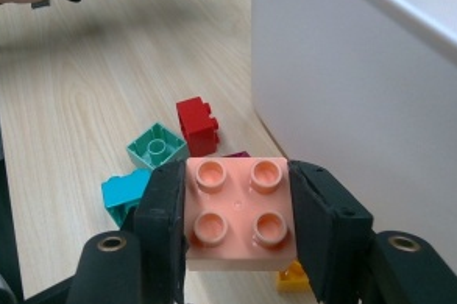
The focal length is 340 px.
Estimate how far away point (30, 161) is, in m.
0.27
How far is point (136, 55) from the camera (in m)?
0.33
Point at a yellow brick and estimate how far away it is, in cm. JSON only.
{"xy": [294, 276], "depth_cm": 19.0}
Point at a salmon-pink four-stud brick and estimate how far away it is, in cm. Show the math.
Pixel: (237, 212)
Endpoints: (240, 158), (240, 270)
Span in pixels = 270 - 158 = 112 px
Physical span ≈ 3.5 cm
Distance from the camera = focal length * physical span / span in pixels = 340 * 3.5 / 112 = 10.6 cm
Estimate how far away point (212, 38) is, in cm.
34.0
